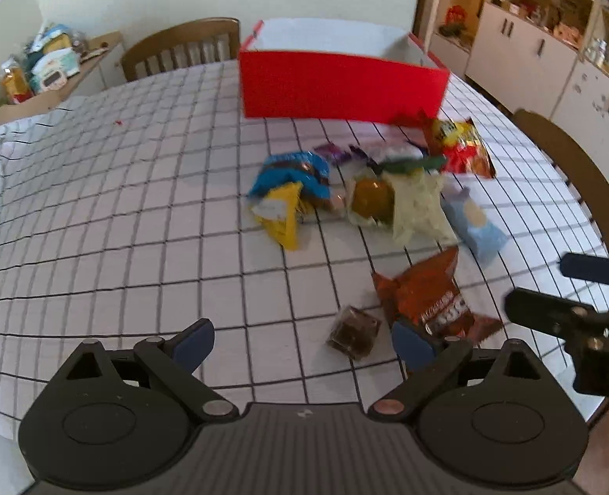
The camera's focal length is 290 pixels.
How long would a straight line from the red-yellow bag at (461, 146) to the pale green bag at (417, 204) be? Report lengths in m. Answer in a sentence.
I get 0.118 meters.

How long would a straight line from the spot at pixel (481, 127) to the light blue pack at (476, 222) be? Report lengths in m. Answer in a sentence.
I get 0.268 meters.

How long would a straight line from the small dark square pack at (354, 331) to the red box at (341, 87) be? Report lengths in m. Answer in a sentence.
I get 0.297 meters.

How long would a straight line from the table at (144, 167) to the brown Oreo bag at (428, 299) be? Report lengths in m. Answer in a sentence.
I get 0.349 meters.

How long would a straight line from the spot at pixel (332, 189) to the spot at pixel (270, 224) be? Report lengths in m. Answer in a sentence.
I get 0.085 meters.

